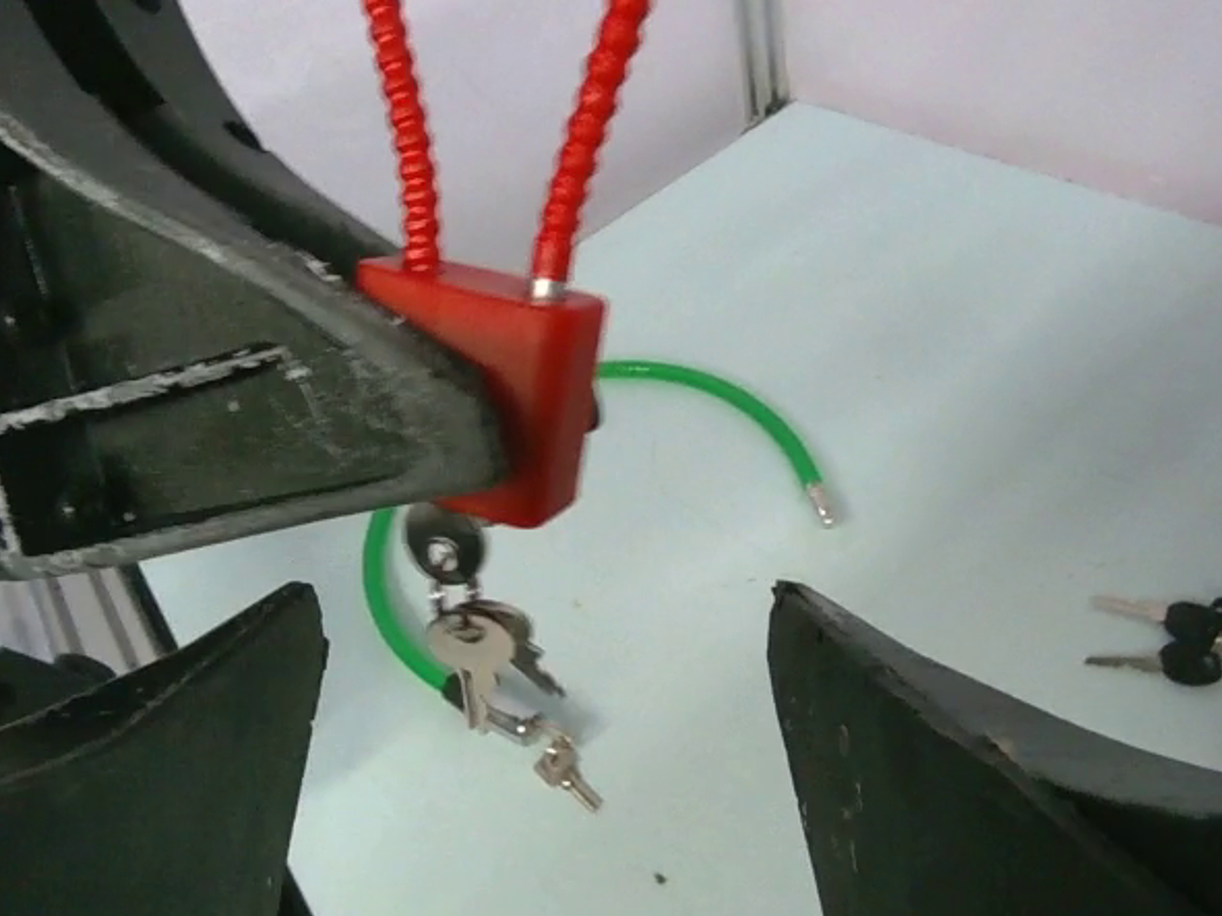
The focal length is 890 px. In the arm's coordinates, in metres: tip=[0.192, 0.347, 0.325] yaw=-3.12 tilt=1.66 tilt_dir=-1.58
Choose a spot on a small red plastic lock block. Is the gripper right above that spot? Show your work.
Small red plastic lock block: pixel (526, 340)
Going straight down, the gripper lands at: (545, 602)
Error right in the image ~ 0.012 m (as if seen from straight overhead; perspective puts the point's pixel left of the landing spot)
Error up in the image ~ 0.000 m
Image right, in the arm's axes = (cos(yaw), sin(yaw)) = (cos(-3.12), sin(-3.12)) = (-1.000, -0.022)
Image up, in the arm's axes = (-sin(yaw), cos(yaw)) = (0.022, -1.000)
Move = error right * image right + error up * image up = 0.012 * (-1.000, -0.022) + 0.000 * (0.022, -1.000) = (-0.012, 0.000) m
Target = tip + move = (0.192, 0.347) + (-0.012, 0.000) = (0.180, 0.347) m
Distance to move = sqrt((-0.012)**2 + 0.000**2) = 0.012 m
Lined up (within 0.02 m)? 0.012 < 0.02, so yes
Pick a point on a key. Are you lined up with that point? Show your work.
Key: pixel (557, 766)
Going straight down, the gripper lands at: (545, 602)
Error right in the image ~ -0.080 m
Error up in the image ~ 0.132 m (as if seen from straight overhead; perspective puts the point's pixel below the landing spot)
Image right, in the arm's axes = (cos(yaw), sin(yaw)) = (cos(-3.12), sin(-3.12)) = (-1.000, -0.022)
Image up, in the arm's axes = (-sin(yaw), cos(yaw)) = (0.022, -1.000)
Move = error right * image right + error up * image up = -0.080 * (-1.000, -0.022) + 0.132 * (0.022, -1.000) = (0.083, -0.130) m
Target = tip + move = (0.192, 0.347) + (0.083, -0.130) = (0.275, 0.217) m
Distance to move = sqrt(0.083**2 + (-0.130)**2) = 0.154 m
Lined up (within 0.02 m)? 0.154 >= 0.02, so no
